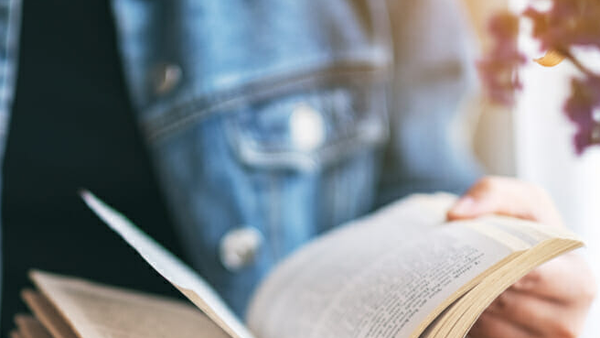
Operator: Camera distance of the jacket pocket flap at (x=308, y=128)? (in meters)
Robot: around 0.681 m
Operator: How far does the spot at pixel (x=440, y=147) lie from the point of view of this shot? (in meters)
Robot: around 0.696 m
Operator: What depth does the camera see the spot at pixel (x=124, y=261) at? (in meters)
Robot: around 0.669 m
